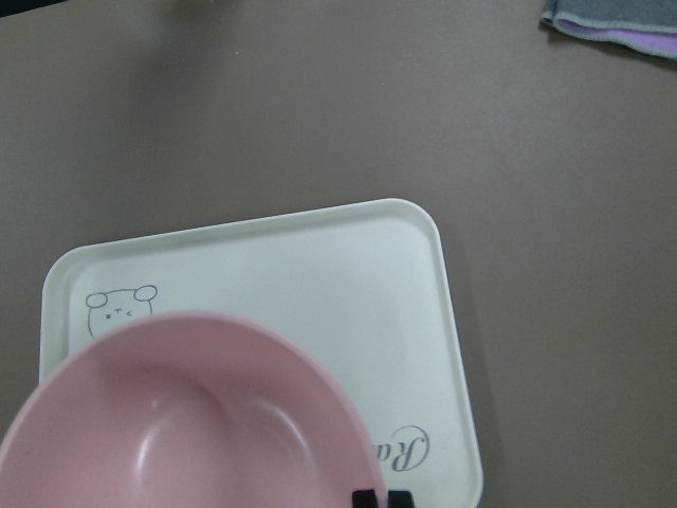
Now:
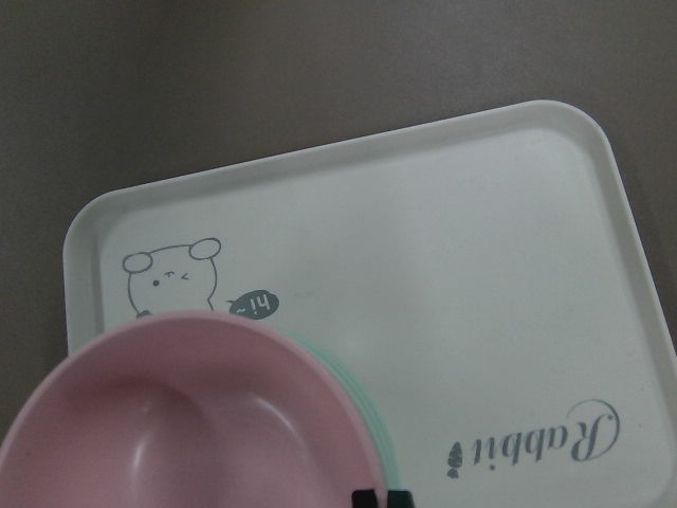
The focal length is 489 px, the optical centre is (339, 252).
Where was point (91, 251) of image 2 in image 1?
[64, 290]
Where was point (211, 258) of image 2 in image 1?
[149, 300]
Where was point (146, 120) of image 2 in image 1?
[114, 192]
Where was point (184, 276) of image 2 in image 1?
[128, 313]
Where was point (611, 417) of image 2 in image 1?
[424, 440]
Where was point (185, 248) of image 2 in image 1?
[132, 291]
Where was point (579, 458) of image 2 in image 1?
[397, 469]
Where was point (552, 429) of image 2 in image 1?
[380, 446]
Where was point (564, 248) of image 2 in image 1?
[404, 310]
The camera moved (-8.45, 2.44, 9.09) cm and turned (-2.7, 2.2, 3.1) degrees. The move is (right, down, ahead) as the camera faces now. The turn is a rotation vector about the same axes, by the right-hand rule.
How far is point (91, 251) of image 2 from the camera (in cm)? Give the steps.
In image 1: (64, 290)
Lens distortion: small
Without the rotation = (64, 290) rotated by (2.7, -2.2, -3.1) degrees = (42, 283)
Shift in x = 42 - 91 = -49 px
Pixels from centre = 42 - 339 = -297 px
Depth = (focal length * move right - pixels from centre * move ahead) / shift = (489 * (-8.45) - (-297) * 9.09) / (-49) = (-4132.05 - (-2699.73)) / (-49) = -1432.32 / (-49) = 29.2 cm
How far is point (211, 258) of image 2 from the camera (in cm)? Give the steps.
In image 1: (149, 300)
Lens distortion: small
Without the rotation = (149, 300) rotated by (2.7, -2.2, -3.1) degrees = (130, 288)
Shift in x = 130 - 211 = -81 px
Pixels from centre = 130 - 339 = -209 px
Depth = (focal length * move right - pixels from centre * move ahead) / shift = (489 * (-8.45) - (-209) * 9.09) / (-81) = (-4132.05 - (-1899.81)) / (-81) = -2232.24 / (-81) = 27.6 cm
